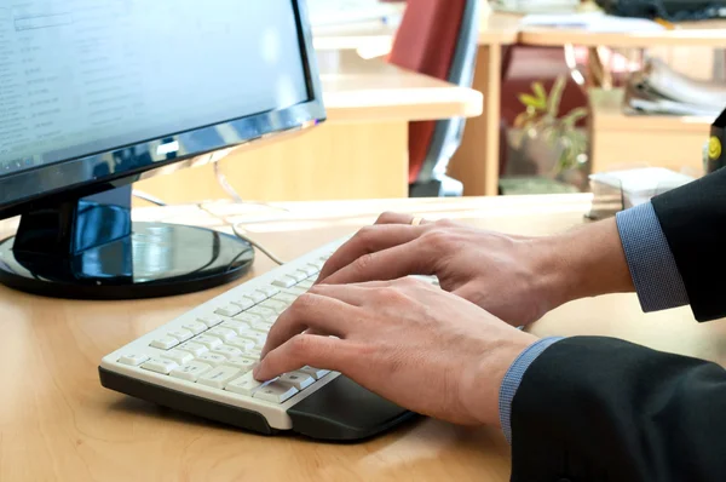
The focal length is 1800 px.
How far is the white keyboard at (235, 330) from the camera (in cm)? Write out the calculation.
Opposite edges: (99, 365), (412, 416)
Real size ≈ 23.9 cm
Apparent size = √((412 − 99)² + (416 − 365)²) = 317 px
Depth = focal length × real size ÷ apparent size = 1800 × 23.9 ÷ 317 = 135.7 cm
